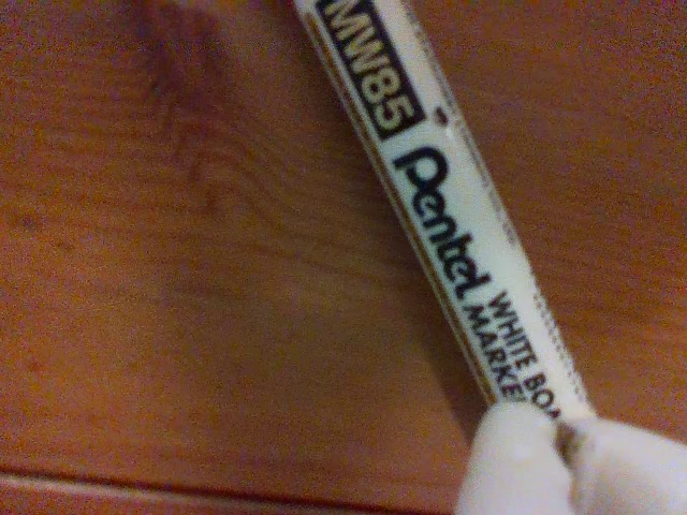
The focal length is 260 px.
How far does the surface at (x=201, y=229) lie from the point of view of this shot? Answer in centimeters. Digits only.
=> 7.9
